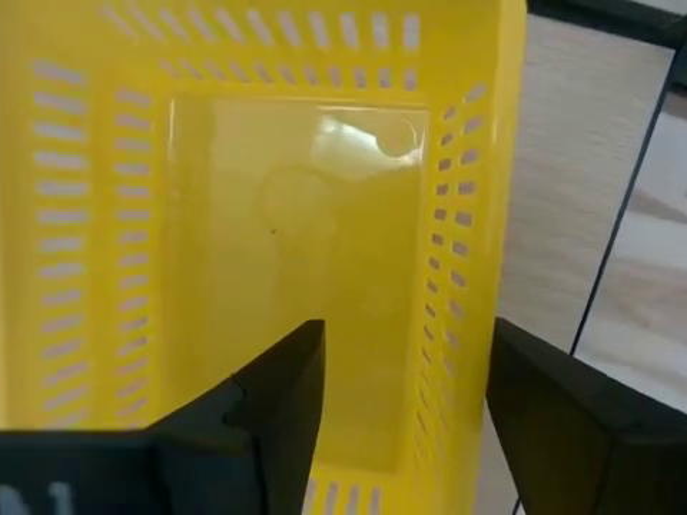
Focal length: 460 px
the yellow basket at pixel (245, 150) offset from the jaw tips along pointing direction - 0.071 meters
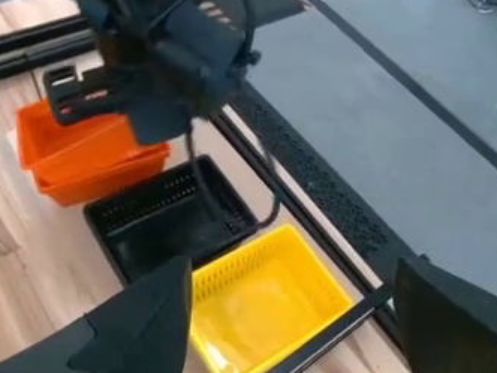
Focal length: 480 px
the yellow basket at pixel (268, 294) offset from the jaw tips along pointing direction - 0.375 meters
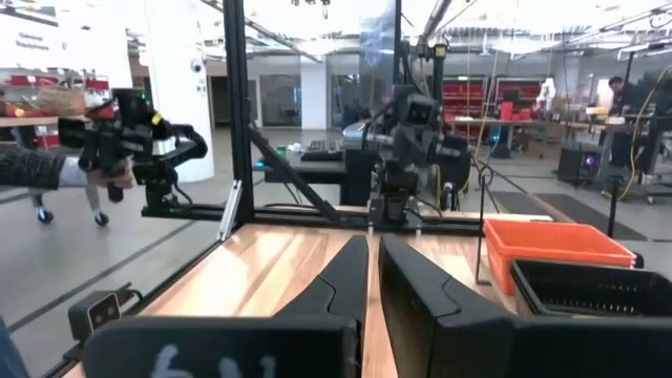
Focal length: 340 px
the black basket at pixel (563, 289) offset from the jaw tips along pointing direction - 0.244 meters
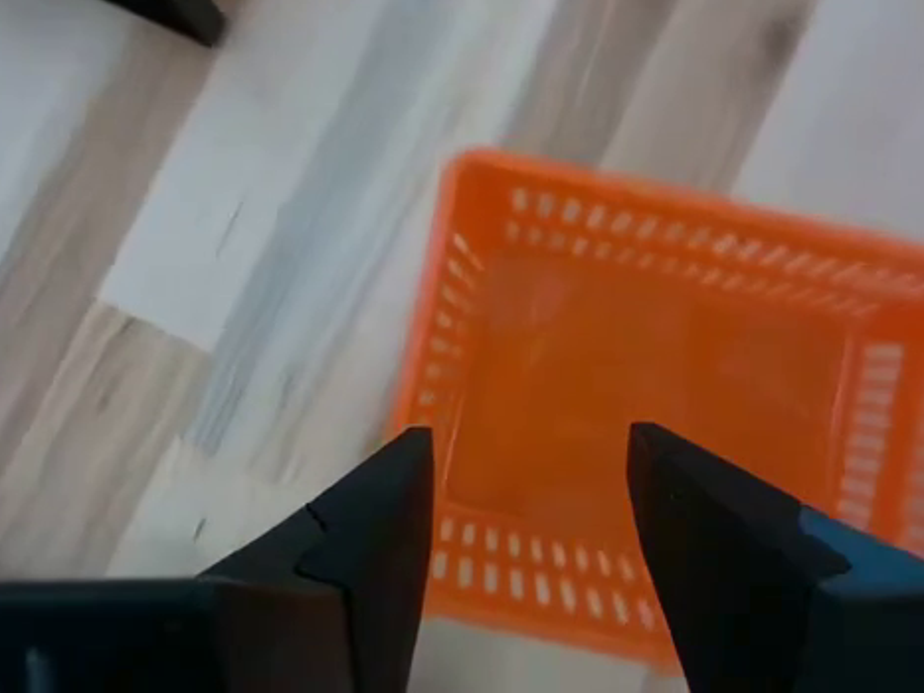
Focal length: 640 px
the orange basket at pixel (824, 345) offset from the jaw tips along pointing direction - 0.105 meters
